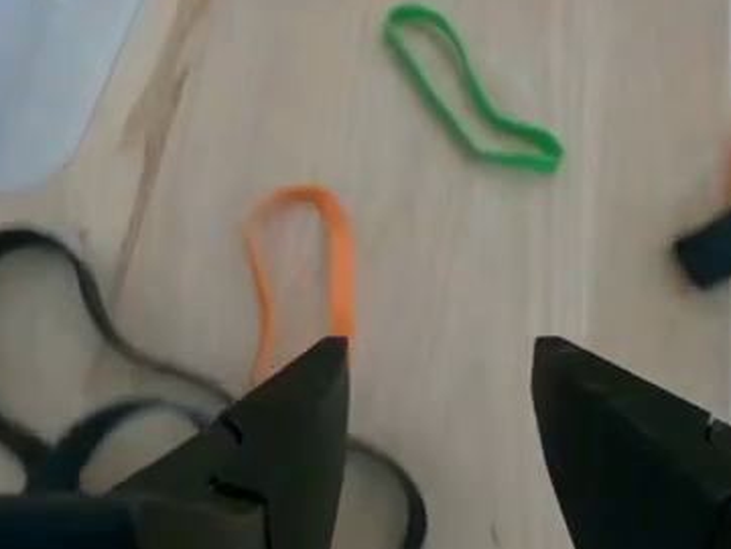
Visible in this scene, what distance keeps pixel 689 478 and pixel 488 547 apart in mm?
130

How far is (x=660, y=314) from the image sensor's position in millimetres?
204

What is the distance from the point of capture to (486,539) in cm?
18.1

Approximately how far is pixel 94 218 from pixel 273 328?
0.060 meters

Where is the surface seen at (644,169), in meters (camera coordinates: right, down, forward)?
(0.093, -0.035, 0.217)

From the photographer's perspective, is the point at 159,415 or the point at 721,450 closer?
the point at 721,450

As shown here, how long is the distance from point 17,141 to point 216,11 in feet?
0.242

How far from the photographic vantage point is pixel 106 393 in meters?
0.177

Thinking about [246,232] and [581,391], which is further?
[246,232]

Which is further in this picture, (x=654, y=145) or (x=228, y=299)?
(x=654, y=145)

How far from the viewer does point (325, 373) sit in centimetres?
9.0

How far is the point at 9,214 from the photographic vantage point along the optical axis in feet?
0.611

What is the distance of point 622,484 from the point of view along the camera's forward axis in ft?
0.250

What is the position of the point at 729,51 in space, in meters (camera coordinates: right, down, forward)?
(0.133, -0.081, 0.235)

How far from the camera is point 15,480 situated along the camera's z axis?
0.555ft

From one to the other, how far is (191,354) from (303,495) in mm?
117

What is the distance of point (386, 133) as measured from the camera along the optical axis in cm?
20.8

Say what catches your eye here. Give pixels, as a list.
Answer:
- orange band (301,277)
- green band (474,88)
